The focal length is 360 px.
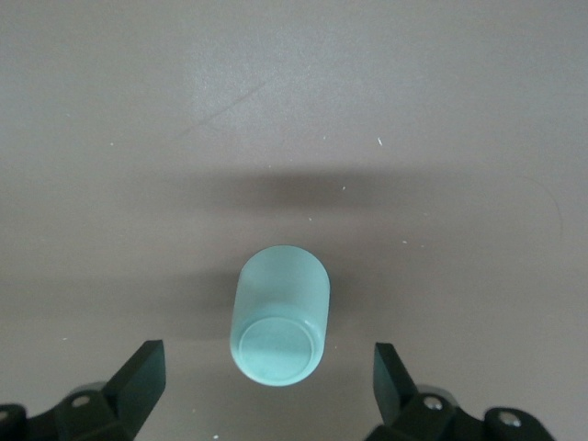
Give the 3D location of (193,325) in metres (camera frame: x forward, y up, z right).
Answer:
(0.298, -0.087, -0.087)

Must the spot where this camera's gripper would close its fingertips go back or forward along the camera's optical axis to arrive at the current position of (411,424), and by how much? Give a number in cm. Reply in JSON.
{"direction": "back", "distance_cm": 6.8}

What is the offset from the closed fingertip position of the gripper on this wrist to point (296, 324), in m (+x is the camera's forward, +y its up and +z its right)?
(0.034, 0.003, 0.011)

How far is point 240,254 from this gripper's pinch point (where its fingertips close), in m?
0.128

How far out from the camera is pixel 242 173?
0.266 meters

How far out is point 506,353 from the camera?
0.300m

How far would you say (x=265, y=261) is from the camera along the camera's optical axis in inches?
10.28

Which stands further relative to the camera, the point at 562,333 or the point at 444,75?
the point at 562,333

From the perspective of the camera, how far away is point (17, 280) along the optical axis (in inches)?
11.46

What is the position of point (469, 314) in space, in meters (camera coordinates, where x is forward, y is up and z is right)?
(0.292, -0.077, 0.143)

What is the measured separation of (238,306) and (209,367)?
0.383 feet

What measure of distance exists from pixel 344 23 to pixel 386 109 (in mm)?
65

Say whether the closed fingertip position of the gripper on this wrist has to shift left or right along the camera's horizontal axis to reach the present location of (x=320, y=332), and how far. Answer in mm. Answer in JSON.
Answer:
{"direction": "right", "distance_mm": 25}

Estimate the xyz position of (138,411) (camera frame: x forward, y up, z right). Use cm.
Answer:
(12.4, -6.7, -5.6)

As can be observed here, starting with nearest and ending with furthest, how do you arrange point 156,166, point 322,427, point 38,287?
point 156,166 < point 38,287 < point 322,427

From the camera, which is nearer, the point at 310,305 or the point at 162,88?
the point at 310,305

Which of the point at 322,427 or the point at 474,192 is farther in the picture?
the point at 322,427

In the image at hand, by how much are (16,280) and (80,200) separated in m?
0.093

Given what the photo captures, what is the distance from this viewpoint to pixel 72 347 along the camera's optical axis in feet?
1.004

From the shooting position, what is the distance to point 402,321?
11.59 inches

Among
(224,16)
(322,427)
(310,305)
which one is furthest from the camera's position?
(322,427)

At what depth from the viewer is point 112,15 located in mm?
241

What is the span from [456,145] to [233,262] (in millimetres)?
190

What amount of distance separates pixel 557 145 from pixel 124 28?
1.047 ft

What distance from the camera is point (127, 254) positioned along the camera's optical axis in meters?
0.284

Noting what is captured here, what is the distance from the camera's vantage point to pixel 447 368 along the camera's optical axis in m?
0.305

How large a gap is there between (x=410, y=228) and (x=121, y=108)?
23.2cm
